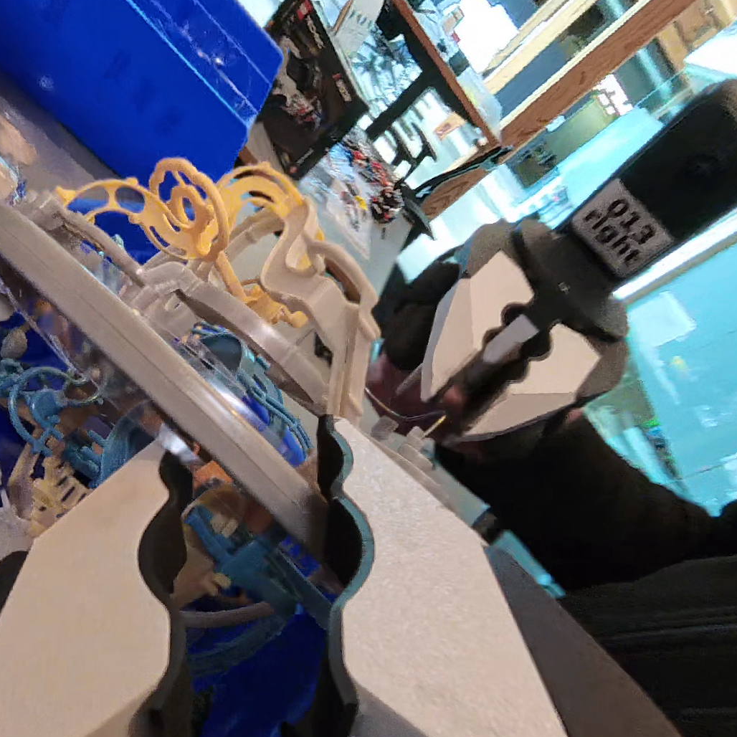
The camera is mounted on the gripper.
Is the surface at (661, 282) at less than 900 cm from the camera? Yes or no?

Yes

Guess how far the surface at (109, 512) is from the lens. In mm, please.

90 mm

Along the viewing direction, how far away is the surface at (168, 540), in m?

0.093 m

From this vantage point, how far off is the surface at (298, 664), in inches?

8.5 in

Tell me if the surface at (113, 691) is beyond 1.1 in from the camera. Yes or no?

Yes

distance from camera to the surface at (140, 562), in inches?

3.2 in

